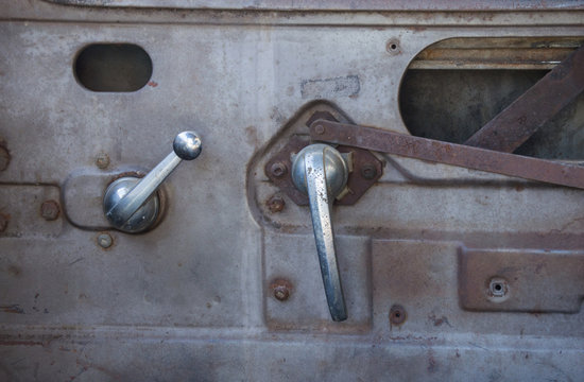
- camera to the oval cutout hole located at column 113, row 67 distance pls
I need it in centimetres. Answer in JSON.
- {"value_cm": 70.9}
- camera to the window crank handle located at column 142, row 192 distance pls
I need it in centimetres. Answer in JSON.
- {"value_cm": 63.2}
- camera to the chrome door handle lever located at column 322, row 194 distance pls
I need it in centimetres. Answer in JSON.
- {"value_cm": 62.9}
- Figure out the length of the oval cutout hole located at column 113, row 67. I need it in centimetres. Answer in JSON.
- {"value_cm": 6.2}
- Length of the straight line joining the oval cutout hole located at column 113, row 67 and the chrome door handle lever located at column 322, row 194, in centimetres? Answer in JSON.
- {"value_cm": 21.2}
